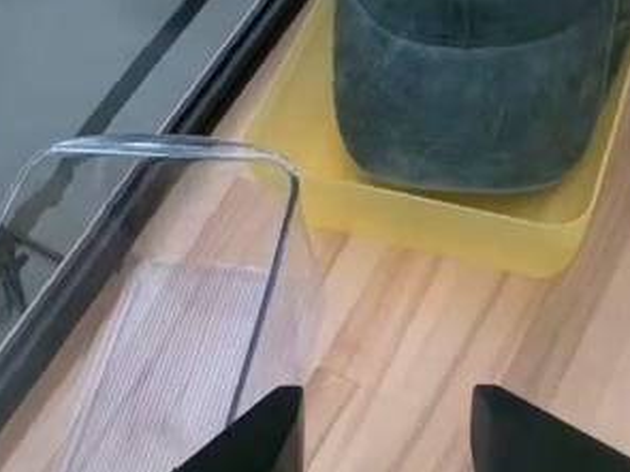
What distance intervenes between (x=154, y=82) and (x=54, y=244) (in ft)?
5.04

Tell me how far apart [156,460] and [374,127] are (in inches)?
8.59

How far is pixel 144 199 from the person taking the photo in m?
0.46

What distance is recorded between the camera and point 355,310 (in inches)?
15.30

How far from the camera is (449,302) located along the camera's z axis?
14.84 inches

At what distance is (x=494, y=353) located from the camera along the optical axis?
355 mm

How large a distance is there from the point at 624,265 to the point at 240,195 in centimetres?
23.4

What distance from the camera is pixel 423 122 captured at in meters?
0.38

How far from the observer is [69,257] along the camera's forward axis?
436 mm

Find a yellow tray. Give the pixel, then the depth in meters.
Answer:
[451, 231], 0.360 meters

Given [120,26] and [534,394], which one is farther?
[120,26]

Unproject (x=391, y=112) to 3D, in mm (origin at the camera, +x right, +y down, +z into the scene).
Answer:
(42, -66, 381)

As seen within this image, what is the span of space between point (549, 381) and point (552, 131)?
134 mm

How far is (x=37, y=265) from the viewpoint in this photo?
1.393 ft

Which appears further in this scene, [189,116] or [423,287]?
[189,116]

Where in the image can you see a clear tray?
(152, 317)

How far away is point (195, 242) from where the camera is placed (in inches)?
17.36

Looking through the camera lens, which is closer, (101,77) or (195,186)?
(195,186)

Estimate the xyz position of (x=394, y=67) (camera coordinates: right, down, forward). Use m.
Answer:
(0.041, -0.085, 0.363)
